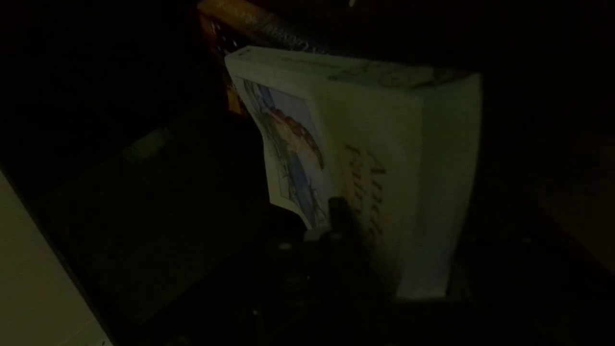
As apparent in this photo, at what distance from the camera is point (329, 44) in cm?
23.7

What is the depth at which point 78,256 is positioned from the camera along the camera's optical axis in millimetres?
336

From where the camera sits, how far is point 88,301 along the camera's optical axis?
350mm

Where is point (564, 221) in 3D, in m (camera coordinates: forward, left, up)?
(0.179, -0.130, -0.024)

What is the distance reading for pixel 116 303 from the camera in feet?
1.150

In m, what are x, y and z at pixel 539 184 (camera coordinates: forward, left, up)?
(0.178, -0.116, -0.005)

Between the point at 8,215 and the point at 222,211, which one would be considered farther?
the point at 8,215

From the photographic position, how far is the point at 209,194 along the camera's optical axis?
0.379 metres

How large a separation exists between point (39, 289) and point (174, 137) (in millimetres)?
488

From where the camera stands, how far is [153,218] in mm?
357

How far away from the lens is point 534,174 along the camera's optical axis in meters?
0.177

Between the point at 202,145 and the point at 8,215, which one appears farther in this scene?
the point at 8,215

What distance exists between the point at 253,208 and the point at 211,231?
52 millimetres

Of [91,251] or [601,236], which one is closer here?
[601,236]

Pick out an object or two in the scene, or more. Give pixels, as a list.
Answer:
- book [374,168]

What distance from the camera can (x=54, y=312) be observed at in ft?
2.052

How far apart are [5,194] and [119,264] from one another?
19.5cm

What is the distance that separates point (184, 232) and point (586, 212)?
0.335 metres
